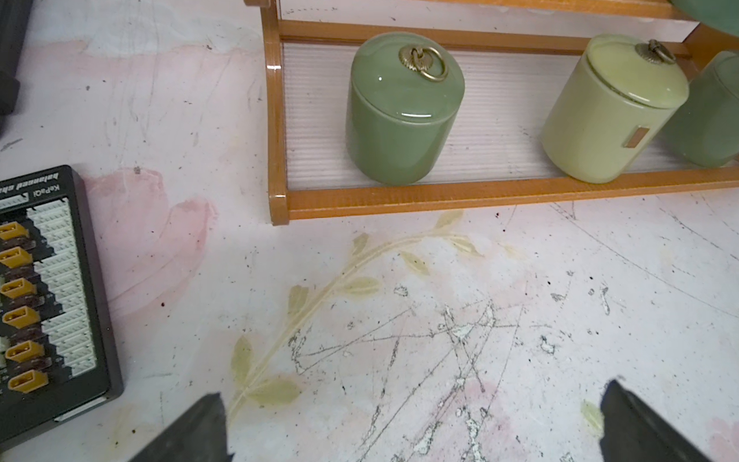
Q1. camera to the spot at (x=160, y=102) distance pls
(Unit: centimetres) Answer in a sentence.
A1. The distance from the camera to the spot at (x=160, y=102) is 32.7 centimetres.

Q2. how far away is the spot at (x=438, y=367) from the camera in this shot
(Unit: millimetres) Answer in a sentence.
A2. The spot at (x=438, y=367) appears at a camera distance of 263 millimetres.

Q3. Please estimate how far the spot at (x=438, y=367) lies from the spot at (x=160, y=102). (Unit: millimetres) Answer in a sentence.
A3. The 3D distance between the spot at (x=438, y=367) and the spot at (x=160, y=102) comes to 285 millimetres.

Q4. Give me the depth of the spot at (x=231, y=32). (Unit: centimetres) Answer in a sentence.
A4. The spot at (x=231, y=32) lies at roughly 36.7 centimetres from the camera.

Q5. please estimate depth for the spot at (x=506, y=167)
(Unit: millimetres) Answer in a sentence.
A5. Relative to the camera, the spot at (x=506, y=167) sits at a depth of 335 millimetres.

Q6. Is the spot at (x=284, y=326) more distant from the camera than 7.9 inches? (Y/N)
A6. Y

